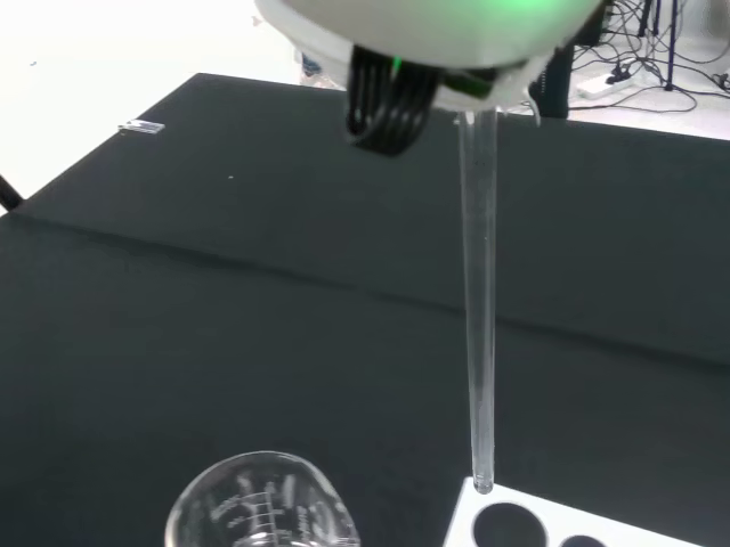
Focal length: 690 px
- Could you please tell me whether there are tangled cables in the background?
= Yes, there are tangled dark cables in the upper right.
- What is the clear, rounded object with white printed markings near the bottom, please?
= A glass beaker
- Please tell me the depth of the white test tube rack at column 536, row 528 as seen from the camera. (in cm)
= 29.2
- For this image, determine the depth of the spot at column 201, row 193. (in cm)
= 65.8
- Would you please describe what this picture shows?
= A robot's gripper holds a long, clear rod or tube over a dark table, with a clear beaker and a white piece with round holes near the bottom edge and cables in the background.
